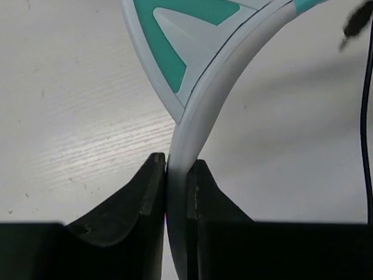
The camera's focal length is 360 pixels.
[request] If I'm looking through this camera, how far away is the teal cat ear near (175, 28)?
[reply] 12.2 cm
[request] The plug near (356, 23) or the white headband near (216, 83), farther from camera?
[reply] the plug
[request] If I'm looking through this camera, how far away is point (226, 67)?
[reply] 12.3 cm
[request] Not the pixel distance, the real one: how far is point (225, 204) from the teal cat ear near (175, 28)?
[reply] 6.3 cm
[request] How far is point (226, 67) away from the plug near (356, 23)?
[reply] 30.5 cm
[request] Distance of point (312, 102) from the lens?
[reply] 36.8 cm
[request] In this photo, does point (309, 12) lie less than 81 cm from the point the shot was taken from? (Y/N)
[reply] Y
